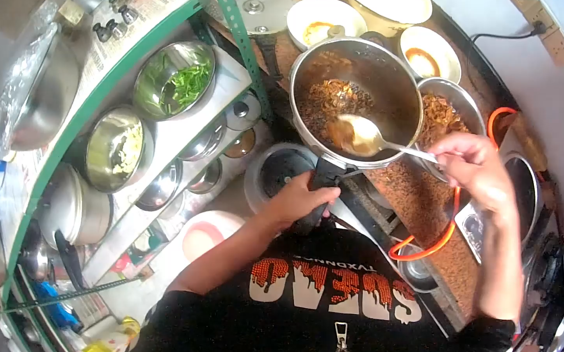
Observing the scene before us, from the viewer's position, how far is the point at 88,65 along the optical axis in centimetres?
28.6

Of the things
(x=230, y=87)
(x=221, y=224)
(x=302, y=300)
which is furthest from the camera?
(x=221, y=224)

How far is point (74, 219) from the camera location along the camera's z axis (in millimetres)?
464

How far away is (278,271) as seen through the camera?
10.52 inches

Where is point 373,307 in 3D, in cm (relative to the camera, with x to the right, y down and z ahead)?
(10.5, 14.7, 22.8)

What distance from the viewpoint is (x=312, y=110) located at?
0.55 metres

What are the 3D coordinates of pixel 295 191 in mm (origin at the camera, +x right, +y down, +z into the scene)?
(20, 24, 372)

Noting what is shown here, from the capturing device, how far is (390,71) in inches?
20.89

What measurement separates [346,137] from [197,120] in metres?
0.54

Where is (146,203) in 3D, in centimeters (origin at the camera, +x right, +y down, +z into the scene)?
(-53.7, 10.6, 84.9)

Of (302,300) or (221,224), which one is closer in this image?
(302,300)

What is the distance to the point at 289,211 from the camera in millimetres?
363

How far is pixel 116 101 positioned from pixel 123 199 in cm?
33.8

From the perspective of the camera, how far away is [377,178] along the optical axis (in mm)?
539

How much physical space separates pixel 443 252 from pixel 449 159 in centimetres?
45.5

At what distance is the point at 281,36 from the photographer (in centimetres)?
56.7

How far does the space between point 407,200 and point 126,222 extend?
1029 millimetres

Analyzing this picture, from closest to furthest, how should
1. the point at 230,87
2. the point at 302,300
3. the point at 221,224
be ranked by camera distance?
the point at 302,300, the point at 230,87, the point at 221,224

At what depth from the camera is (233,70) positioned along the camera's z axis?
0.68m

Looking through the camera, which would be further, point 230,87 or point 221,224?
point 221,224

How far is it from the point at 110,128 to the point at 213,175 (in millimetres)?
550

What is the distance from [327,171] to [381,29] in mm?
420

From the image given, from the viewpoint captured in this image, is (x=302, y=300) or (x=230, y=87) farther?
(x=230, y=87)
